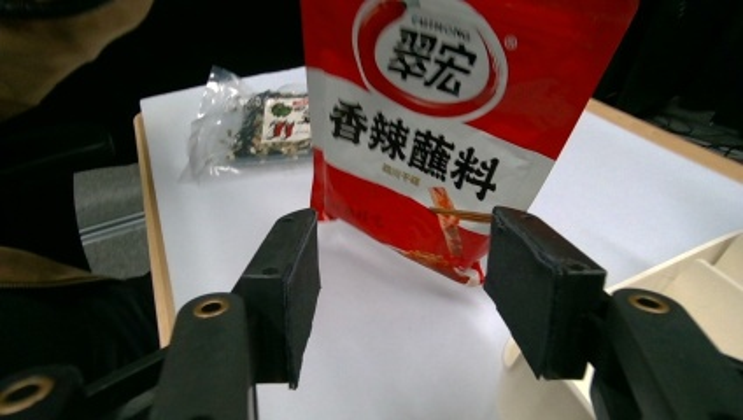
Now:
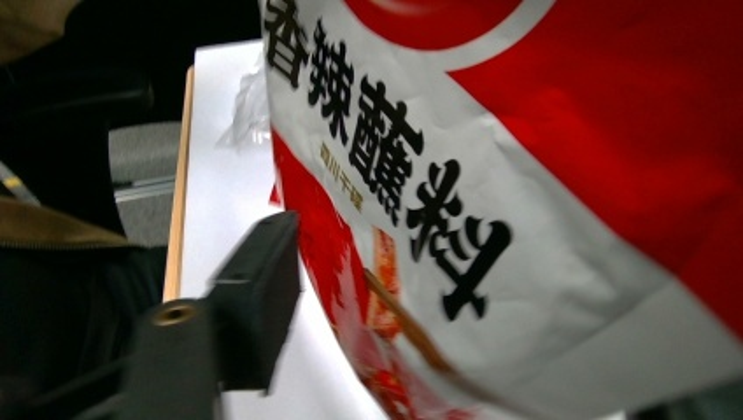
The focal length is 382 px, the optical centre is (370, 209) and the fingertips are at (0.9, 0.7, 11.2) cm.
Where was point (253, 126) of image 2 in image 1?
[209, 162]
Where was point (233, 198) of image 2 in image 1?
[200, 222]
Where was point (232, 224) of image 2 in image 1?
[203, 242]
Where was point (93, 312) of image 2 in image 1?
[92, 335]
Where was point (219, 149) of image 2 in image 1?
[182, 184]
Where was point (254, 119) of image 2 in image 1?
[209, 157]
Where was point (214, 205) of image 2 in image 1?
[185, 230]
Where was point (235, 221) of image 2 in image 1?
[206, 239]
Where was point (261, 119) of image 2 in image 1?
[215, 155]
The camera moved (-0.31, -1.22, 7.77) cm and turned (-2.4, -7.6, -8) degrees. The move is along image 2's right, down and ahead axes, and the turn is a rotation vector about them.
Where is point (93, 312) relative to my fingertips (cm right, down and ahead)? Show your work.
Match in image 1: (92, 335)
Lens distortion: small
Without the rotation = (92, 335) rotated by (2.4, 7.6, 8) degrees = (153, 275)
Shift in x = 153 - 93 = 60 px
Pixels from centre = 153 - 370 = -217 px
Depth = (focal length * move right - pixels from centre * move ahead) / shift = (382 * (-0.31) - (-217) * 7.77) / 60 = (-118.42 - (-1686.09)) / 60 = 1567.67 / 60 = 26.1 cm
Right of the camera ~ -19.1 cm
Down from the camera ~ 7.1 cm
From the fingertips = (right, down, depth) - fingertips = (-19.1, 7.1, 26.1) - (0.9, 0.7, 11.2) = (-20.0, 6.4, 14.9) cm
Between the fingers? no
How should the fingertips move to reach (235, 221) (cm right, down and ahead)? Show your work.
Match in image 1: (206, 239)
Lens distortion: small
Without the rotation = (206, 239) rotated by (2.4, 7.6, 8) degrees = (262, 203)
Shift in x = 262 - 235 = 27 px
Pixels from centre = 262 - 370 = -108 px
Depth = (focal length * move right - pixels from centre * move ahead) / shift = (382 * (-0.31) - (-108) * 7.77) / 27 = (-118.42 - (-839.16)) / 27 = 720.74 / 27 = 26.7 cm
Right of the camera = (x - centre x) * depth / focal length = (235 - 370) * 26.7 / 382 = -9.4 cm
Down from the camera = (y - centre y) * depth / focal length = (221 - 209) * 26.7 / 382 = 0.8 cm
From the fingertips = (right, down, depth) - fingertips = (-9.4, 0.8, 26.7) - (0.9, 0.7, 11.2) = (-10.3, 0.1, 15.5) cm
Between the fingers? no
